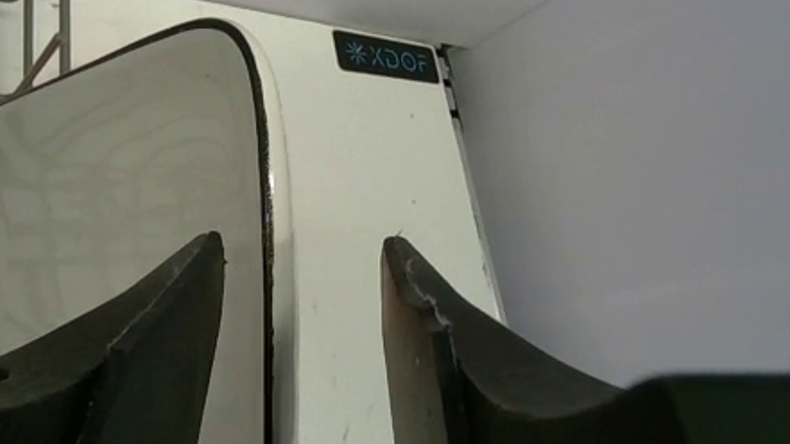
Question: Along the tool's pointing axis, how far past the tip is the white rectangular plate @ 79,237?
a) 4.8 cm
b) 7.2 cm
c) 3.2 cm
d) 2.1 cm
Answer: c

Question: Follow the gripper's pointing line: does it get within 5 cm of the white rectangular plate @ 79,237?
a) Yes
b) No
Answer: b

